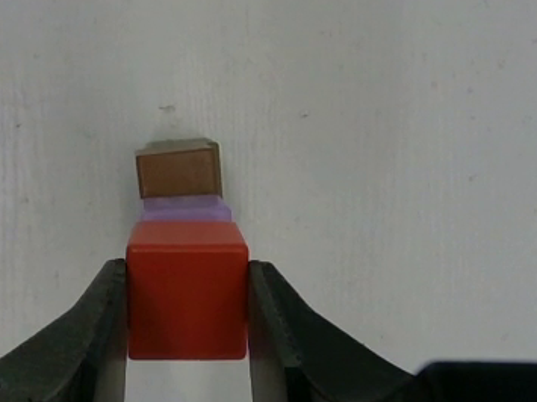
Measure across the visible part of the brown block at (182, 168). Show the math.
Real span ≈ 3.0 cm
Edge pixels: (136, 172), (219, 166)
Apparent span = √((219 - 136)² + (172 - 166)²) = 83 px
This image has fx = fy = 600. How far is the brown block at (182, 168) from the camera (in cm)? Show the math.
Depth = focal length × real span / apparent span = 600 × 3.0 / 83 = 21.7 cm
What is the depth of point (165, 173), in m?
0.211
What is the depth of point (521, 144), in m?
0.297
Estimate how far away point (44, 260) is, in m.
0.278
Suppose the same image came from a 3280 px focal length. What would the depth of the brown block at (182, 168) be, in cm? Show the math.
Depth = focal length × real span / apparent span = 3280 × 3.0 / 83 = 118.6 cm
